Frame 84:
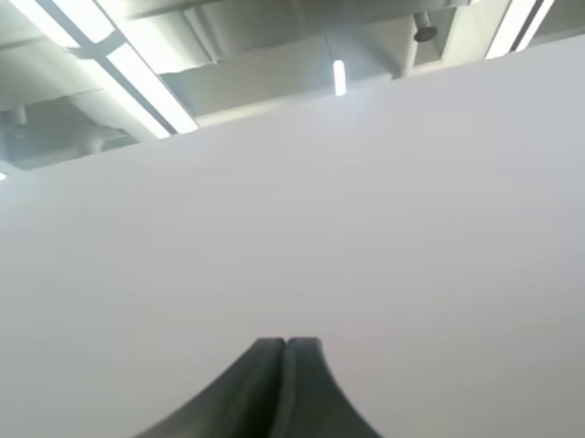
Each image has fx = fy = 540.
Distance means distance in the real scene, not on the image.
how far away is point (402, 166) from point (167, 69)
105 in
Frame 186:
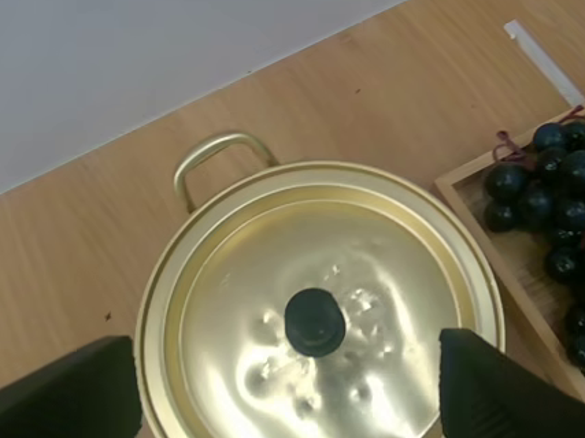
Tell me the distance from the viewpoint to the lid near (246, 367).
9 in
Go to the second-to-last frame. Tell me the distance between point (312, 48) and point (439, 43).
39 in
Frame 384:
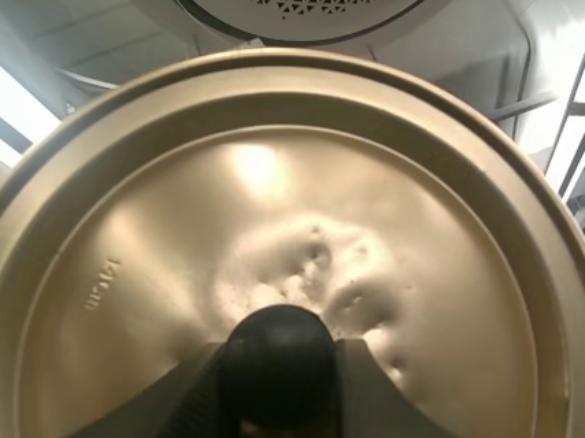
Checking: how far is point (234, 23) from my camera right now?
51 in
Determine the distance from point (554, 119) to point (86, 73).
80 in
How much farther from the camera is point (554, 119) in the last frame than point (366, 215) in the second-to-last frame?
80 in
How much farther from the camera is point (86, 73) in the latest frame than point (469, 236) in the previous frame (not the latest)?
83 in
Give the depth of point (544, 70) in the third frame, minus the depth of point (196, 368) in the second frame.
71 in
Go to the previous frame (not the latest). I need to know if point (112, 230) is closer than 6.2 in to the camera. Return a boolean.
false
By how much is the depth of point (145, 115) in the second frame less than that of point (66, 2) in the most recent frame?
67 in
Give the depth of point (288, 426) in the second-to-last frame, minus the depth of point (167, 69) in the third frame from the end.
-107 in
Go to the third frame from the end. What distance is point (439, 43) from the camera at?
143 in
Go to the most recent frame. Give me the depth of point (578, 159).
92 in
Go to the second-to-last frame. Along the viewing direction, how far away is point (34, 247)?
14 in
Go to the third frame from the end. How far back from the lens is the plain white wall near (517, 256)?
19 in
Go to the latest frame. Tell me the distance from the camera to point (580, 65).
76 in
